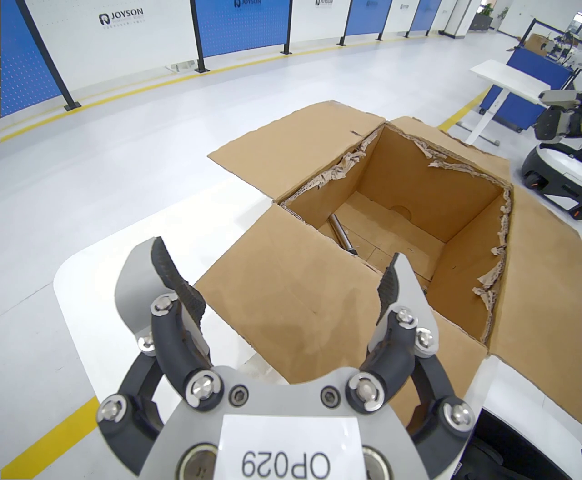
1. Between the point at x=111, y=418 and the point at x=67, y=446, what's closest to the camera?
point at x=111, y=418
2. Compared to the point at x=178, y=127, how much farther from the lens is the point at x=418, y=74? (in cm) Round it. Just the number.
124
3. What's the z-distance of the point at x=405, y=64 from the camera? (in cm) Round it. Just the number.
323
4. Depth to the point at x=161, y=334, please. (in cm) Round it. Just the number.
8
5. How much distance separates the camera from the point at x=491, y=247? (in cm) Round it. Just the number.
26
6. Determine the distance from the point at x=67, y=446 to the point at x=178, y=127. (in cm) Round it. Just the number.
205
